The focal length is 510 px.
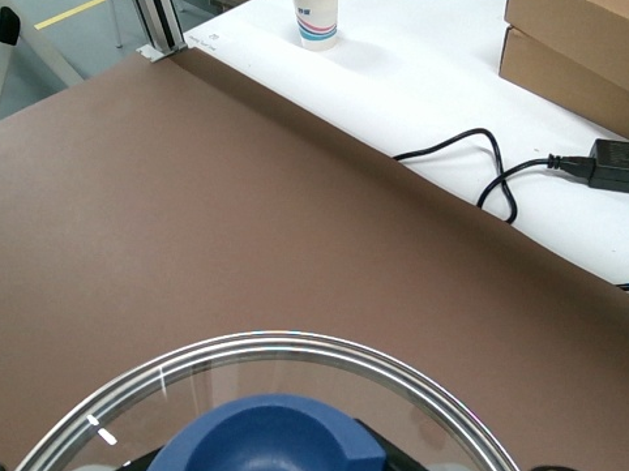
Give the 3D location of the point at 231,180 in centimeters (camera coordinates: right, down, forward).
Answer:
(-9.1, -6.0, 55.9)

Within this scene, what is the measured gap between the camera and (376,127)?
0.61 m

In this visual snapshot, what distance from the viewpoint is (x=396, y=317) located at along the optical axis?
1.417 ft

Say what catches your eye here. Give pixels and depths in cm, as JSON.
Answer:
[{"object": "paper cup", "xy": [315, 5], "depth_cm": 68.3}]

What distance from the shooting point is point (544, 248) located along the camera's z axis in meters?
0.46

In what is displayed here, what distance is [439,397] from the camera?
185 millimetres

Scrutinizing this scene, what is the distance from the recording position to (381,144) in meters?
0.59

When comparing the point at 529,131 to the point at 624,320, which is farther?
the point at 529,131

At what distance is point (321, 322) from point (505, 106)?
37.3 cm

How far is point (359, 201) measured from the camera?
0.52 m

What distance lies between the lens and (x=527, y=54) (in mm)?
600

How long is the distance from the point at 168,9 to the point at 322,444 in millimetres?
717

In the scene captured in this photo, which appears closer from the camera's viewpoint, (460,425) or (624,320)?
(460,425)

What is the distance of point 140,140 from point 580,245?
50.0cm

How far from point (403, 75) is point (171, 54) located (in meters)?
0.34

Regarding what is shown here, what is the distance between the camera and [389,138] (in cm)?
59.6

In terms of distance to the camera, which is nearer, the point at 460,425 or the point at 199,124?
the point at 460,425

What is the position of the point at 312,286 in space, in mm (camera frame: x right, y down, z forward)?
(-2, 46, 460)
